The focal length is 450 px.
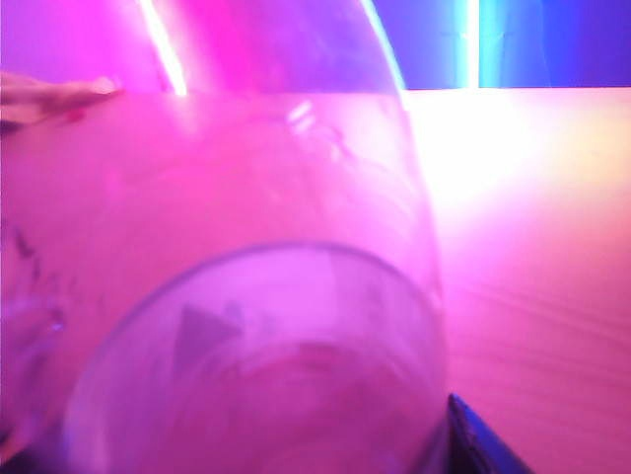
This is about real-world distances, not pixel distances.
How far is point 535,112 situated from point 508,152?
10.1cm

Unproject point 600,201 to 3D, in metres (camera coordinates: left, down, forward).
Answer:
(-0.200, -0.024, 0.323)

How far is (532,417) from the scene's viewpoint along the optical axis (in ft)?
0.652

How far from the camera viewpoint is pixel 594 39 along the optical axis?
1444 millimetres

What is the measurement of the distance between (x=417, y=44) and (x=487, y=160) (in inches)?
59.33

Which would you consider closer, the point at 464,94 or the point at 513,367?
the point at 513,367

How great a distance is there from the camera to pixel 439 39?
168.7cm

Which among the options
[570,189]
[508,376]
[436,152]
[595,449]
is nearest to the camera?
[595,449]

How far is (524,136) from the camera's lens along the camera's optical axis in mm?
430

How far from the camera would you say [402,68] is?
1814mm

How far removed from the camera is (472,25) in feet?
5.277

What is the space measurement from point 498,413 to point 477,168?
0.244m

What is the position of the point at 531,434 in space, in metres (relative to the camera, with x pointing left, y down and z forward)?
(-0.090, 0.085, 0.193)

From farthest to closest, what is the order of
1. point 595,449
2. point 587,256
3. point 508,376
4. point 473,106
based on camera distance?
1. point 473,106
2. point 587,256
3. point 508,376
4. point 595,449

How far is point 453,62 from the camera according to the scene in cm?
171.3

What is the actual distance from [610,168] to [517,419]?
252 mm

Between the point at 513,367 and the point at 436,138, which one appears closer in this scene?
the point at 513,367

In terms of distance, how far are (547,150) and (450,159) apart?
0.272 ft

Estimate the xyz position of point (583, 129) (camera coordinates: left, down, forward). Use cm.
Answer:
(-24.4, -9.8, 42.0)

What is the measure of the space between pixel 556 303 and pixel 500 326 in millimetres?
36

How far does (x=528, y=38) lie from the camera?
154.2 cm

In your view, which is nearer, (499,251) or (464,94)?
(499,251)

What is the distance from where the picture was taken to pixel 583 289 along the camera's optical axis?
25.5cm
